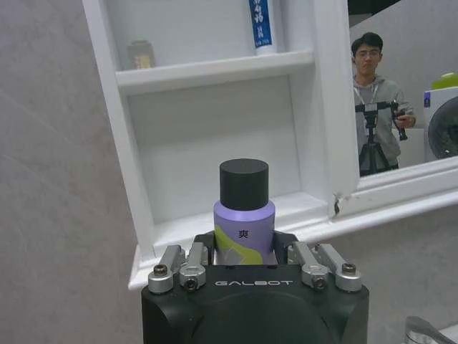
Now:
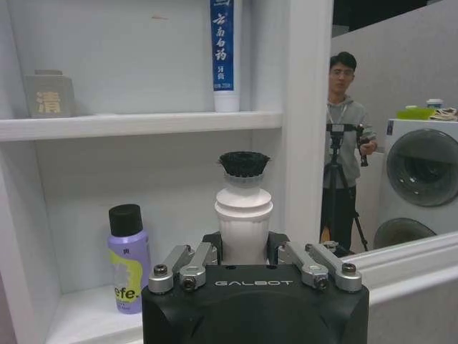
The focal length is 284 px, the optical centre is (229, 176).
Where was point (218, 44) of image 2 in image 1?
[256, 9]
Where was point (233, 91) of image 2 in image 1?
[271, 45]
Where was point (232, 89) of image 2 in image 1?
[270, 43]
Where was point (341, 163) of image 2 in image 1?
[379, 142]
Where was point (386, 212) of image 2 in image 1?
hidden
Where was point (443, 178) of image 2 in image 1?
out of view
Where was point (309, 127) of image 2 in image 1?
[337, 56]
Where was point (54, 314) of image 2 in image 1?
[153, 231]
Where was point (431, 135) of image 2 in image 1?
out of view
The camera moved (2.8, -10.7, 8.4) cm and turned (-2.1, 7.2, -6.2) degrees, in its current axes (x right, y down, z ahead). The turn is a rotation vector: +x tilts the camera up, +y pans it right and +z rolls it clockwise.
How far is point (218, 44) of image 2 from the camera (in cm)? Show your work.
Match in image 1: (256, 9)
Lens distortion: small
Without the rotation = (256, 9) rotated by (2.1, -7.2, 6.2) degrees = (239, -2)
Shift in y = -2 - 44 = -46 px
Pixels from centre = -2 - 176 = -178 px
Depth = (focal length * move down - pixels from centre * move ahead) / shift = (284 * (-10.7) - (-178) * 8.4) / (-46) = (-3038.8 - (-1495.2)) / (-46) = -1543.6 / (-46) = 33.6 cm
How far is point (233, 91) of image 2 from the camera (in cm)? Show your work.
Match in image 1: (271, 45)
Lens distortion: small
Without the rotation = (271, 45) rotated by (2.1, -7.2, 6.2) degrees = (250, 38)
Shift in y = 38 - 91 = -53 px
Pixels from centre = 38 - 176 = -138 px
Depth = (focal length * move down - pixels from centre * move ahead) / shift = (284 * (-10.7) - (-138) * 8.4) / (-53) = (-3038.8 - (-1159.2)) / (-53) = -1879.6 / (-53) = 35.5 cm
